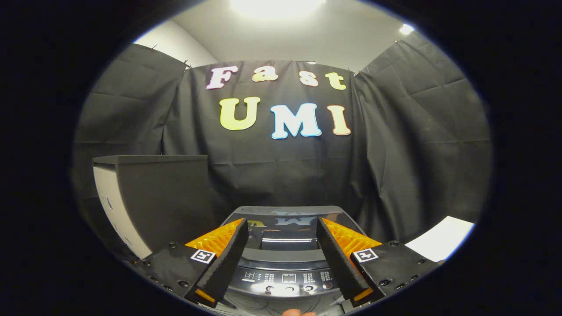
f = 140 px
Give an estimate of the distance between the point at 178,93 and the point at 293,127. [centimeters]
About 106.8 cm.

What's the range from the camera to the point at 178,93? [centimeters]
About 81.8 cm.

How far into the scene is the point at 388,115, counting from the camera? [centimeters]
About 87.0 cm.

Checking: how far is the point at 328,160 from my camera right now? [centimeters]
About 103.7 cm.

The point at 401,119 and the point at 269,96: distance? [centimeters]
About 106.5 cm.

distance camera the point at 401,119
[centimeters]
About 75.2 cm.

